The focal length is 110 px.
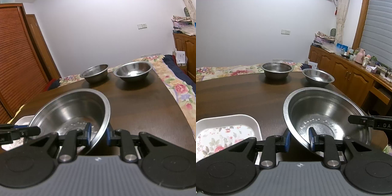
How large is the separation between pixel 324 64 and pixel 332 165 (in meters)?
1.902

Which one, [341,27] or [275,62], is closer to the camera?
[275,62]

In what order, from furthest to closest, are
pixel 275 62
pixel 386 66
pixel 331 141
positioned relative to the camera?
pixel 386 66 > pixel 275 62 > pixel 331 141

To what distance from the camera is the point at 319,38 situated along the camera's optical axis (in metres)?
1.886

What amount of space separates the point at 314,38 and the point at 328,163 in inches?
93.34

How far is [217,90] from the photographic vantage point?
30.8 centimetres

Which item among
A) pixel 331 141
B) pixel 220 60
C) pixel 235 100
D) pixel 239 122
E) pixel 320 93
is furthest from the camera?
pixel 220 60

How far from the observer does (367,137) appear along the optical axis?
0.158 metres

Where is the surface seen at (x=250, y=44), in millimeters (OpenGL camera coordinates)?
(-758, 943, -1699)

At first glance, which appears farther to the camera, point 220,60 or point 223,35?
point 220,60

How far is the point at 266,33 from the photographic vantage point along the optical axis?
169.3cm

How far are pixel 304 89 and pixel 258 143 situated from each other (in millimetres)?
158

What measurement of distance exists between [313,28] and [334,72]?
107.1cm

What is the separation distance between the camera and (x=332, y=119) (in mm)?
235

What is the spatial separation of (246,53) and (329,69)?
1436mm

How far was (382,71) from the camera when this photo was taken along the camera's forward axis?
1.166 meters

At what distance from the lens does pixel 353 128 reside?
7.75 inches

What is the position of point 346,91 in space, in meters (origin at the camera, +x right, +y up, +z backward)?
(0.699, 0.100, -1.409)

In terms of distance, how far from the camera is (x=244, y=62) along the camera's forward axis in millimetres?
1841

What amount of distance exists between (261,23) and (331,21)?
1.412 metres

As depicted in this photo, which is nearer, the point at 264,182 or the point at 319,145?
the point at 264,182

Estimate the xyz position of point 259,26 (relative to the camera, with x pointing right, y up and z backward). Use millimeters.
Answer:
(-599, 1226, -1573)

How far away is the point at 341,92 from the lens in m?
0.420
